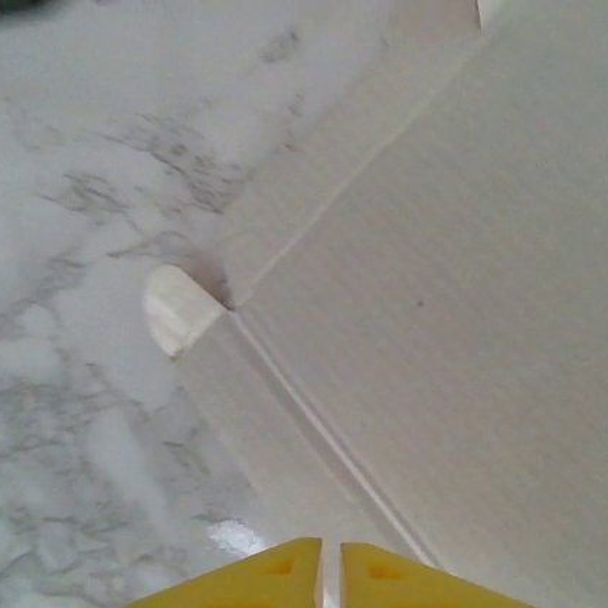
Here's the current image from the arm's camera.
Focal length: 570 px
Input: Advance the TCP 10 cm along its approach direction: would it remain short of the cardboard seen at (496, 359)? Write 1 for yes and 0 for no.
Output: 0
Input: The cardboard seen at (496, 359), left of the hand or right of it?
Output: right
